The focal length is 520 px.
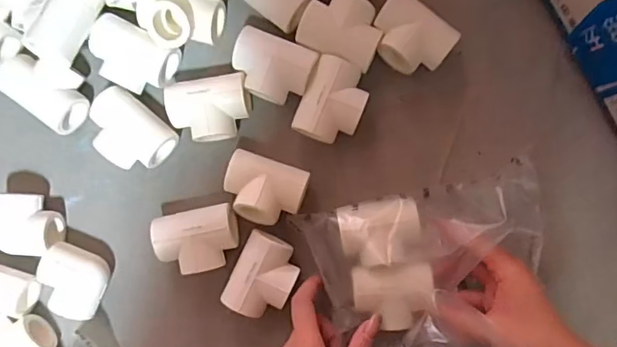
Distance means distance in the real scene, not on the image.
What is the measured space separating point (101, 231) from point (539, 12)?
0.408 meters

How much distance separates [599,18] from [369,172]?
8.01 inches

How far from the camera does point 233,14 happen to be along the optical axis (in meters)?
0.448

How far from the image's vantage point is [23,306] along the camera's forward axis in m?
0.432

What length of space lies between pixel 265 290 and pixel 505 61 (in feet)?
0.900

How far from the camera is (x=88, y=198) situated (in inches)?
17.52

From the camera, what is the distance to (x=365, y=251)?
1.319 ft

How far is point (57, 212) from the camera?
428 mm

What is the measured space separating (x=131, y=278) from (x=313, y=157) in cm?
18.7

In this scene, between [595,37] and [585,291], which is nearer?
[595,37]

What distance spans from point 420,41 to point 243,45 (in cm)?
13.7

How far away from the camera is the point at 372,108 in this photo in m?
0.437

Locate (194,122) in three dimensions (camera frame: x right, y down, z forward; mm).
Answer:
(-90, -40, 419)

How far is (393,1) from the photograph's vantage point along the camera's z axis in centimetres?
41.1

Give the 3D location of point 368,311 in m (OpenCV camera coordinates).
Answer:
(0.047, 0.108, 0.399)

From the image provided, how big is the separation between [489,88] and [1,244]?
1.380ft

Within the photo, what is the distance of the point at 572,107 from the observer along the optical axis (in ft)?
1.401

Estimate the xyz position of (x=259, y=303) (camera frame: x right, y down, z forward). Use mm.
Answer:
(-38, 102, 405)

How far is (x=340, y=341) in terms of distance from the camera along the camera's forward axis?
411 mm

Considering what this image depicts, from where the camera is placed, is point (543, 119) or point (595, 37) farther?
point (543, 119)
